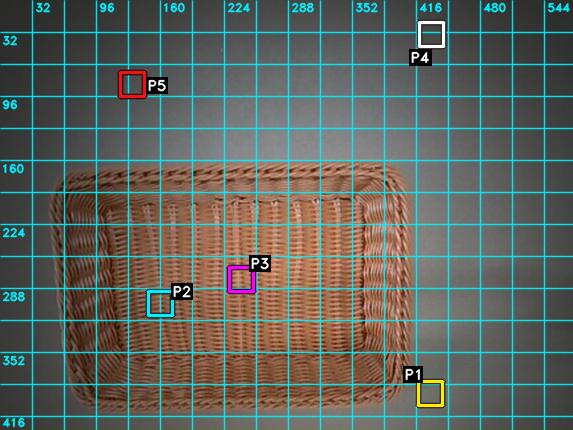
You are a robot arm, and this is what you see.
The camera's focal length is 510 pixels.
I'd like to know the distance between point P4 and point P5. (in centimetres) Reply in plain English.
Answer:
Around 30.7cm.
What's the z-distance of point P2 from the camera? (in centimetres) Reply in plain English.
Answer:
About 54.3cm.
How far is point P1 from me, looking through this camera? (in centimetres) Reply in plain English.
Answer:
Estimated at 55.6cm.
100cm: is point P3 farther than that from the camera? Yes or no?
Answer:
No
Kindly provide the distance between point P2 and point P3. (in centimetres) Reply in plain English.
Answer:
Estimated: 9.1cm.
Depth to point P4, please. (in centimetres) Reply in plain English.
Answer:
About 53.0cm.
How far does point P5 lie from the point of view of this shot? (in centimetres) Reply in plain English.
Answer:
52.8cm, roughly.
